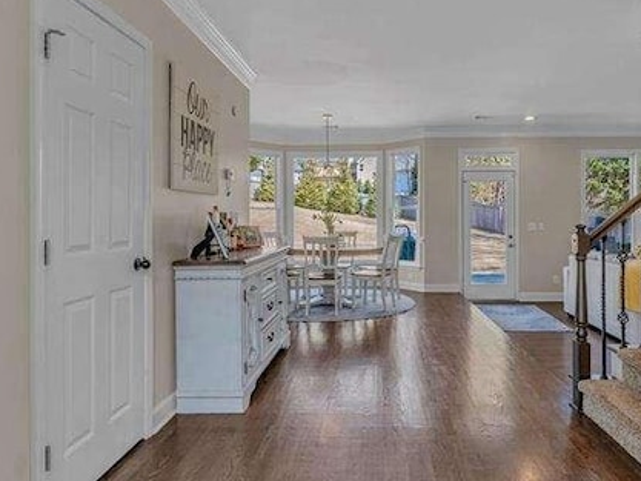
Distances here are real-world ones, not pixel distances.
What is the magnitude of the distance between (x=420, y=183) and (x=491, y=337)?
11.8ft

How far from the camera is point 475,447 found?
2697mm

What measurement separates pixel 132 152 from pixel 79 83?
55 cm

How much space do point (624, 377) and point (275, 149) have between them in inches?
267

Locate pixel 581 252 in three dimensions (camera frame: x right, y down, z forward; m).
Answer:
(1.58, 0.07, 3.16)

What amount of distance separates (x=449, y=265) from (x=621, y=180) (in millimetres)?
2916

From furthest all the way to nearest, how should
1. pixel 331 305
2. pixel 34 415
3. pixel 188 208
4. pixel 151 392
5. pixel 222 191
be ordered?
1. pixel 331 305
2. pixel 222 191
3. pixel 188 208
4. pixel 151 392
5. pixel 34 415

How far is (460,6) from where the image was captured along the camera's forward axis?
10.8 ft

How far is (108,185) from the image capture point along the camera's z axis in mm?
2603

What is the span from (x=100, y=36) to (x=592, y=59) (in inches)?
153

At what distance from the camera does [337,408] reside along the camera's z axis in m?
3.36

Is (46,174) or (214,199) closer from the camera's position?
(46,174)

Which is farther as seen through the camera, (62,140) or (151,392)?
(151,392)

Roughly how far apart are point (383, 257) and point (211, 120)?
337cm

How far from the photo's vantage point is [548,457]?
2.57 metres

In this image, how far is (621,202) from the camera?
7.83 m

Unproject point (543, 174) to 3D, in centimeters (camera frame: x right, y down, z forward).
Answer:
(334, -99, 785)

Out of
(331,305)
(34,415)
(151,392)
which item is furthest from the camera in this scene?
(331,305)

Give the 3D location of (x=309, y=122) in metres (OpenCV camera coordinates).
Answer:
(-0.14, -1.71, 7.83)

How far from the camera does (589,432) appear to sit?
283 cm

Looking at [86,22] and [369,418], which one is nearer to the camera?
[86,22]

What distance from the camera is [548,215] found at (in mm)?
7871

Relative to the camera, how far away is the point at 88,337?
2.46m
